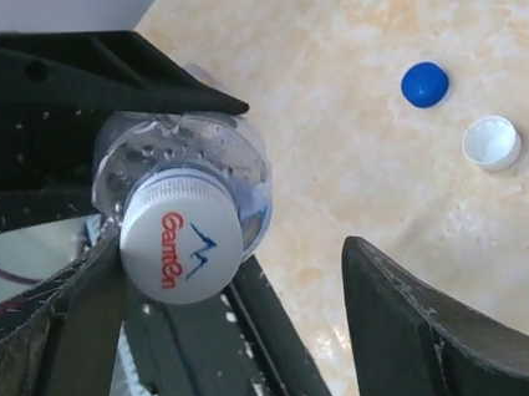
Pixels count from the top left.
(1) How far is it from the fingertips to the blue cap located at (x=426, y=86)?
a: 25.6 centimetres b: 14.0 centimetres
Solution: a
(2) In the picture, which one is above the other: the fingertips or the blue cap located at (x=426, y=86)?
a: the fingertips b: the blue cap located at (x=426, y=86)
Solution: b
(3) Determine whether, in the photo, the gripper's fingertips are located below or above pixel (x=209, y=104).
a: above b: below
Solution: b
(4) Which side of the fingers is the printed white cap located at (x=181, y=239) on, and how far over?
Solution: 1.3 centimetres left
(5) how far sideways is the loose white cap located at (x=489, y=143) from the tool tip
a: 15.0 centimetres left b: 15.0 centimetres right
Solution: b
